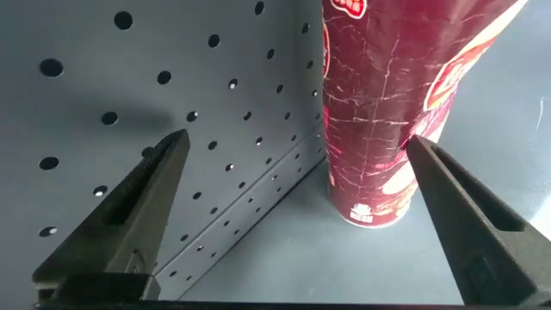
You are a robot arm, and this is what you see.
Question: please estimate depth for the spot at pixel (529, 290)
I need it in mm. Format: JSON
Answer: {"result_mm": 64}

Question: The spot at pixel (506, 239) is how far from the camera in mm? Format: JSON
Answer: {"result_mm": 74}

Question: For this image, determine the depth of the spot at pixel (83, 289). I need it in mm. Format: JSON
Answer: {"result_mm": 61}

Question: Distance of the spot at pixel (94, 226) from the lens in mm? Format: JSON
Answer: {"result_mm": 76}

Question: What's the straight distance from the spot at pixel (506, 239) over to the spot at pixel (94, 226) in mm? Format: JSON
Answer: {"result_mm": 111}

